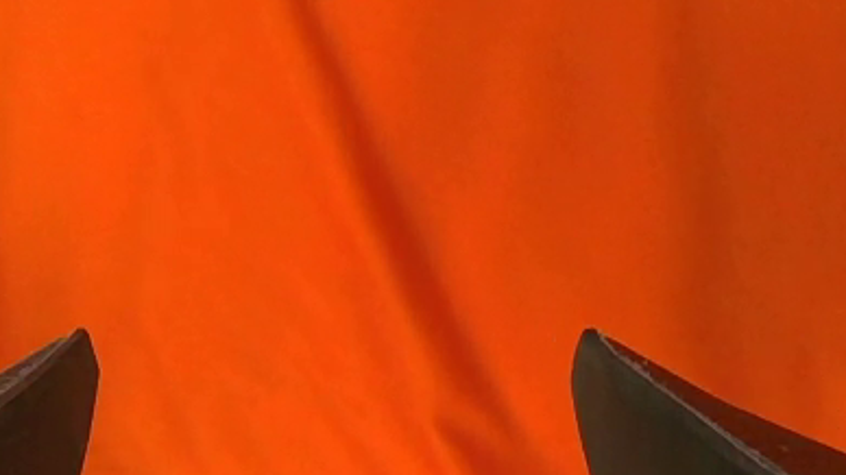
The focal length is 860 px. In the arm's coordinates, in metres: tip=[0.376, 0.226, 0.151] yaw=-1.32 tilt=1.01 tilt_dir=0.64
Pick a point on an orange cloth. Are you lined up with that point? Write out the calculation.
Orange cloth: pixel (478, 107)
Where the gripper would land, going straight down: (556, 318)
Offset right in the picture ~ -0.024 m
Offset up in the picture ~ 0.067 m
Picture right, in the arm's axes = (cos(yaw), sin(yaw)) = (cos(-1.32), sin(-1.32)) = (0.248, -0.969)
Picture up, in the arm's axes = (-sin(yaw), cos(yaw)) = (0.969, 0.248)
Move = offset right * picture right + offset up * picture up = -0.024 * (0.248, -0.969) + 0.067 * (0.969, 0.248) = (0.059, 0.040) m
Goal = tip + move = (0.376, 0.226) + (0.059, 0.040) = (0.435, 0.266) m
Distance to move = sqrt(0.059**2 + 0.040**2) = 0.071 m
Lined up (within 0.02 m)? 0.071 >= 0.02, so no
